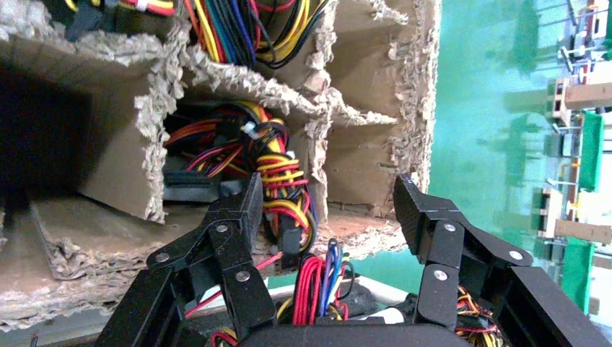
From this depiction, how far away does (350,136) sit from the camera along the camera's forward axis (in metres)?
0.30

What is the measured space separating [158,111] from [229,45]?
0.05 metres

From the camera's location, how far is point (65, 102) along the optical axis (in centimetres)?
26.8

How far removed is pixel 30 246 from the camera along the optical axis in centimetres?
14.3

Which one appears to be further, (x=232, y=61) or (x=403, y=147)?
(x=403, y=147)

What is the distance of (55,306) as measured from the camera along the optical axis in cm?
10.8

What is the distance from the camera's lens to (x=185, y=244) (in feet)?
0.35

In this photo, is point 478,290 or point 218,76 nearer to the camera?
point 478,290

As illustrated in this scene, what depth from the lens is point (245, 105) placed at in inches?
7.34

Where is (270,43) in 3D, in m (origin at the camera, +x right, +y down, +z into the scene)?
(-0.019, -0.067, 0.158)

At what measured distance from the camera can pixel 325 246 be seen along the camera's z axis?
0.20m

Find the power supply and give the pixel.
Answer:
[246, 155]

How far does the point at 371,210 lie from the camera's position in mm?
288

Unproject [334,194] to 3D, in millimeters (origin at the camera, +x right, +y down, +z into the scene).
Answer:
(27, 17, 321)

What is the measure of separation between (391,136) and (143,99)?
0.663 feet

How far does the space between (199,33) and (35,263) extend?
4.73 inches

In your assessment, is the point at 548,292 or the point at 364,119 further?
the point at 364,119

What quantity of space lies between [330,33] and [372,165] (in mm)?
128
